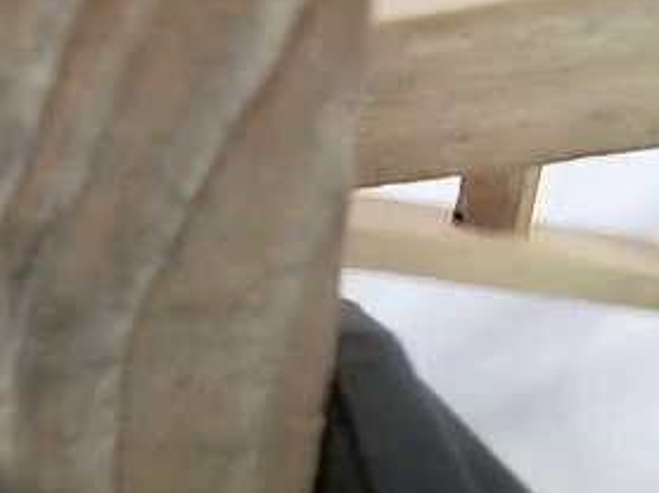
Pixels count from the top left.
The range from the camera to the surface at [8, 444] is 6 cm.
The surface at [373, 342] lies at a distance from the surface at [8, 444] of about 4 cm.
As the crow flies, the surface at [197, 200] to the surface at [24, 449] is 3 cm.
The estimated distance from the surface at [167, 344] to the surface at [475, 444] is 3 cm.
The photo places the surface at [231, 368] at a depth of 6 cm.
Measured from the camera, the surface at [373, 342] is 8 cm away.
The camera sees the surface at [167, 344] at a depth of 6 cm.
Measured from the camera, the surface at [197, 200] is 6 cm away.
